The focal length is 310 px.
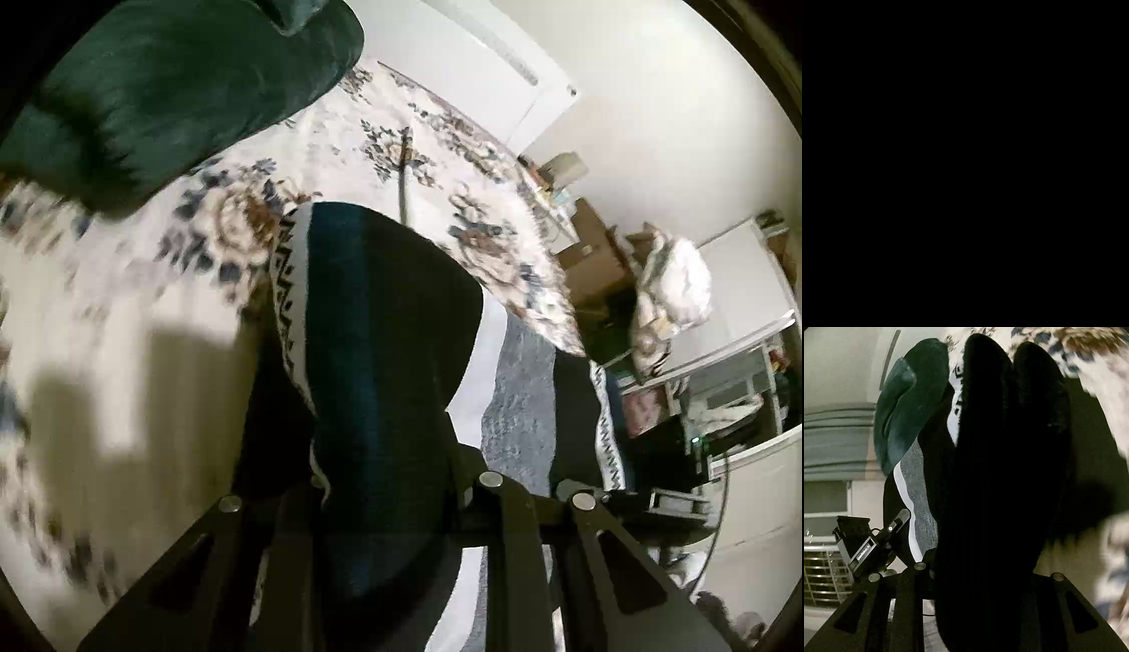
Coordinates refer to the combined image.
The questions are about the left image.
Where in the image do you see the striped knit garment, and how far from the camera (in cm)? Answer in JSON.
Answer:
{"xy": [382, 321], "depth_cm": 10.1}

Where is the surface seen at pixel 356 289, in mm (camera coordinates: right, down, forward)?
(-16, -17, 100)

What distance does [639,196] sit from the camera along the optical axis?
126.9cm

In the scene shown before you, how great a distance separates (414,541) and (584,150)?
165.5 centimetres

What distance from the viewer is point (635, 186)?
4.003ft

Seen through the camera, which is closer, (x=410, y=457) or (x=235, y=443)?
(x=410, y=457)

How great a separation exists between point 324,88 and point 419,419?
1.938 feet

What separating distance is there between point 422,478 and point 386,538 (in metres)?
0.022

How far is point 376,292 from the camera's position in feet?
0.339

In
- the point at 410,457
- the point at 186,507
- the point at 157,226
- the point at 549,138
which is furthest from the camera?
the point at 549,138

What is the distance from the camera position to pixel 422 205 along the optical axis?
18.04 inches

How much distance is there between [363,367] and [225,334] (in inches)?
7.18

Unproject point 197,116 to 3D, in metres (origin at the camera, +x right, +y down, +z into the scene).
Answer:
(-0.182, -0.197, 0.170)

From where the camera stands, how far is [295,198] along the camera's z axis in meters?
0.309

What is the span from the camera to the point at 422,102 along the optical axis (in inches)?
27.53

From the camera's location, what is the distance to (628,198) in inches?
52.03

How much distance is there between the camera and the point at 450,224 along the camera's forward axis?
487mm

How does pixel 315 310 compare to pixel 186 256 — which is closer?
pixel 315 310
